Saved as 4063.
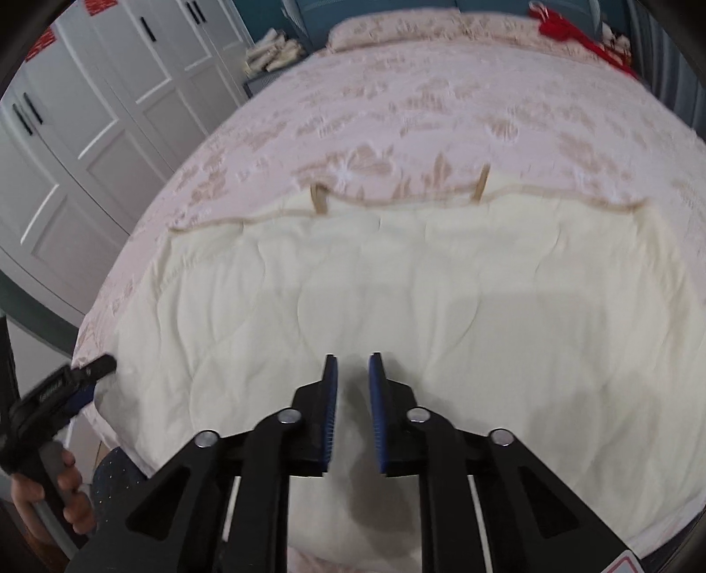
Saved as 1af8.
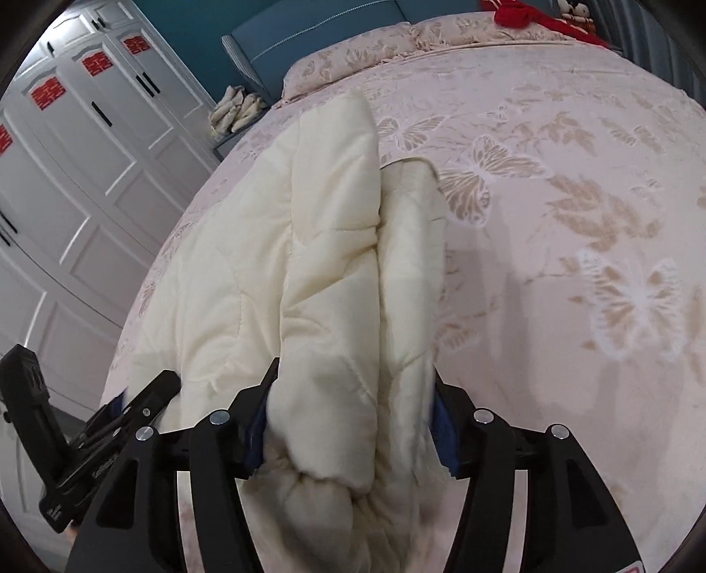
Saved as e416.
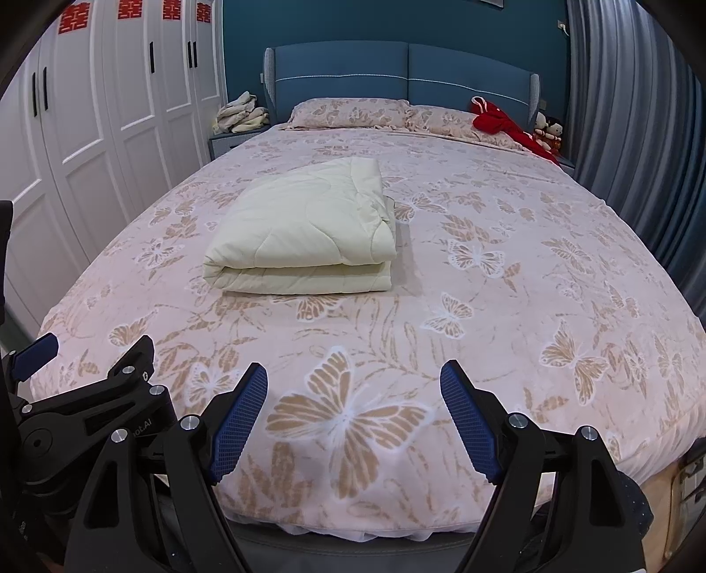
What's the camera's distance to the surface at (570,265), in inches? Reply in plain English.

Close to 17.2 inches.

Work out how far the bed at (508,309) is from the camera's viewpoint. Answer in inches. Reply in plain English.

Maybe 13.5 inches.

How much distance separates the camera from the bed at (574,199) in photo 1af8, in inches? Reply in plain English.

Close to 7.1 inches.

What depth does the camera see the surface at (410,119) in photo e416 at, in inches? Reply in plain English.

Roughly 48.2 inches.

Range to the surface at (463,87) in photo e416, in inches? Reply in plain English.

Maybe 50.5 inches.

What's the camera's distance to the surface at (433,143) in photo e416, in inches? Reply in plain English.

Roughly 42.6 inches.

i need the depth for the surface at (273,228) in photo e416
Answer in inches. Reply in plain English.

Close to 12.1 inches.

